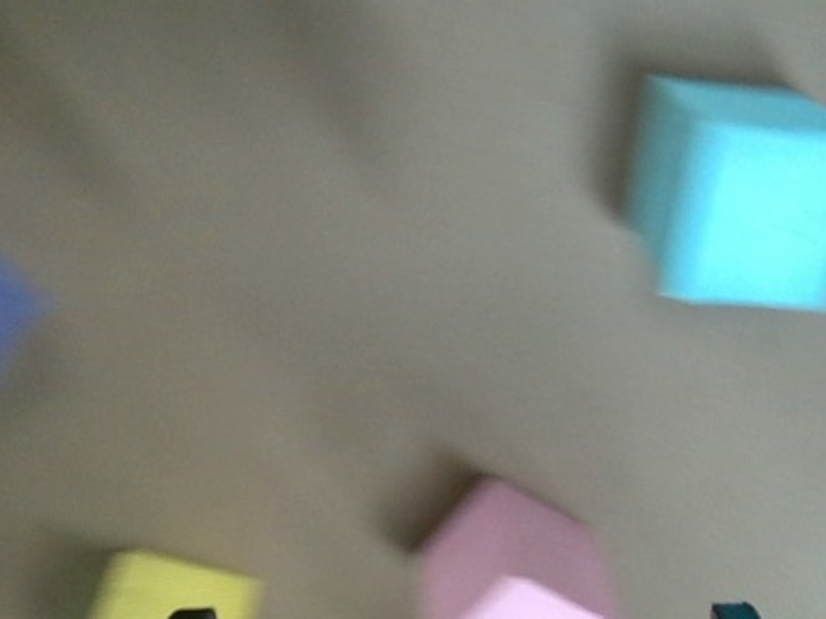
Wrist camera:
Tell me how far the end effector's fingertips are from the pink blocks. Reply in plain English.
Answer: Straight-line range from the fingertips to the pink blocks: 6.9 in.
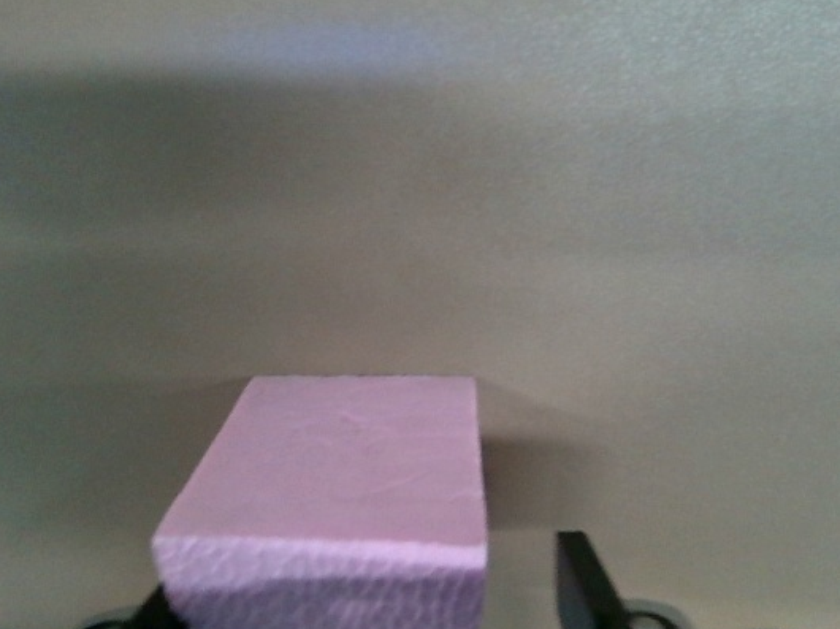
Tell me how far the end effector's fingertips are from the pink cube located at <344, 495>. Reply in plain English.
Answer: Straight-line range from the fingertips to the pink cube: 2.1 in.
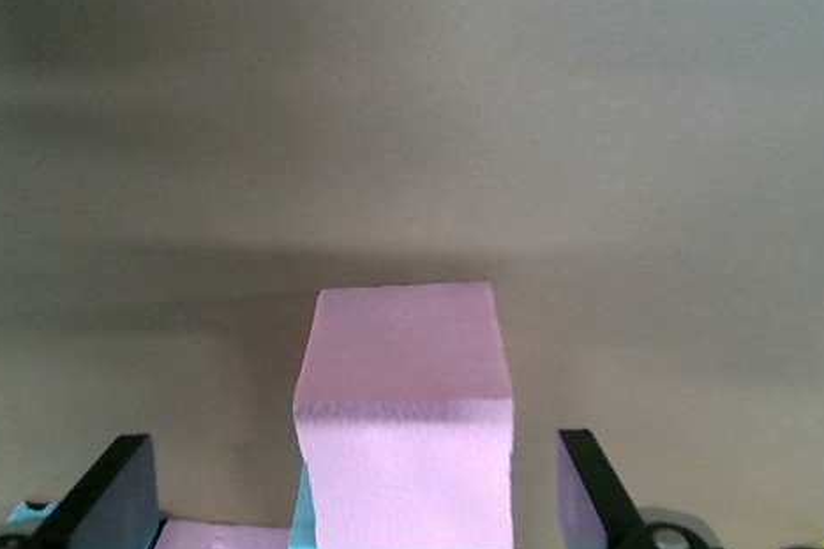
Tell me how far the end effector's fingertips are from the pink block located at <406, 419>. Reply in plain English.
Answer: Straight-line range from the fingertips to the pink block located at <406, 419>: 0.7 in.
